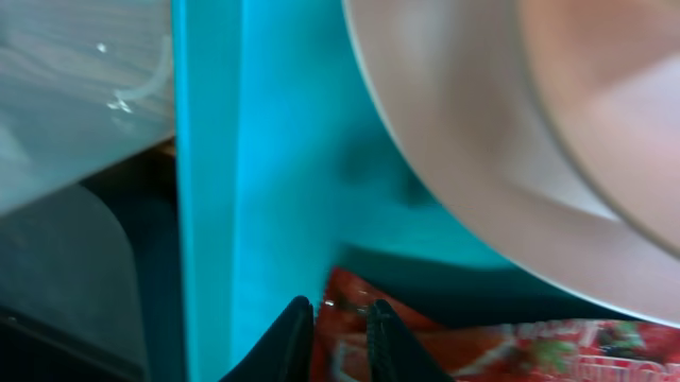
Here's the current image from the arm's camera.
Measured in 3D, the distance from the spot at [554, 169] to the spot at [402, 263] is 6 cm.
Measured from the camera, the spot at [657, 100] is 8 cm away.
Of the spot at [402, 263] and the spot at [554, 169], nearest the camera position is the spot at [554, 169].
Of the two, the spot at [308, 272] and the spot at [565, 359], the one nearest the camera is the spot at [565, 359].
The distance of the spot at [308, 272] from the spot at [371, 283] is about 3 cm.
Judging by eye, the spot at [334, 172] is 12 cm from the camera.
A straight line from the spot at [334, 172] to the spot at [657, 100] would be 9 cm long.
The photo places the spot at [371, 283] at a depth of 14 cm.
